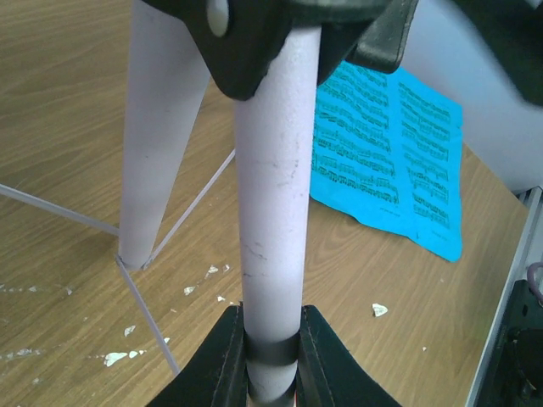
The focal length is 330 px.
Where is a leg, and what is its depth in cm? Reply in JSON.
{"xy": [274, 122], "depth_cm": 5.5}
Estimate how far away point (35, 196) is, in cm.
24.1
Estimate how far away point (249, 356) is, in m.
0.06
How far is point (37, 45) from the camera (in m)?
0.29
